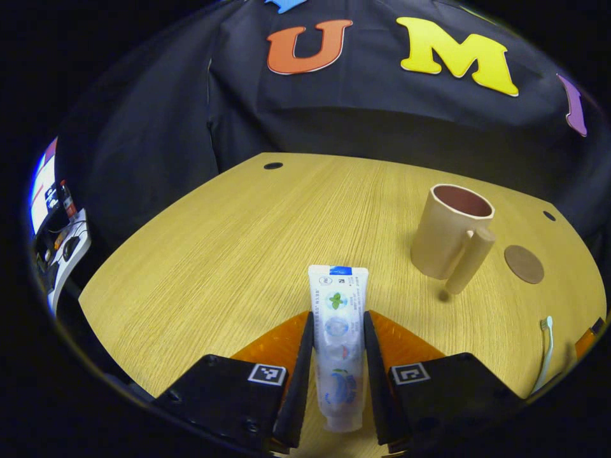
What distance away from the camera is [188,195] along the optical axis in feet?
1.36

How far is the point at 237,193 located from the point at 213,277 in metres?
0.22

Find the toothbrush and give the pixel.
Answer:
[548,355]

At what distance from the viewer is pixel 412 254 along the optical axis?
20.9cm

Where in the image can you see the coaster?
(524, 264)

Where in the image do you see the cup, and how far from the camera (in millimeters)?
[452,235], 149 millimeters

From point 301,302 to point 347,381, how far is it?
97mm

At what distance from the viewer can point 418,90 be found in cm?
33.7

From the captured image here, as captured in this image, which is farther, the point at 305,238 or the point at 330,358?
the point at 305,238

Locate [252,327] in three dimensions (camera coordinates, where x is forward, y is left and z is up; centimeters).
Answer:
(16.7, 5.3, -10.3)

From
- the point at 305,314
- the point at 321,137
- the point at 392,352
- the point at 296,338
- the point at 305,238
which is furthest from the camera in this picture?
the point at 321,137

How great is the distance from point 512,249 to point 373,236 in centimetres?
23.4

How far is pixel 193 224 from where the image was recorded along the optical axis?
1.035ft

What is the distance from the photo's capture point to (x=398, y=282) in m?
0.19

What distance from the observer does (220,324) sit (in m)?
0.17

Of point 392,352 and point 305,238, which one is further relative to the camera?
point 305,238

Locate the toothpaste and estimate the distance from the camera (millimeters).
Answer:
(337, 343), 114 millimeters

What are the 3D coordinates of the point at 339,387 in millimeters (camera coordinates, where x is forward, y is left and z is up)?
(102, -17, -129)

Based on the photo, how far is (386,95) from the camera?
0.38m

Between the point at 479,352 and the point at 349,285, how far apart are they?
158mm

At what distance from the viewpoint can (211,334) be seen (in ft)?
0.52

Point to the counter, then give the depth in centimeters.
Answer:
(221,254), 25.0 centimeters
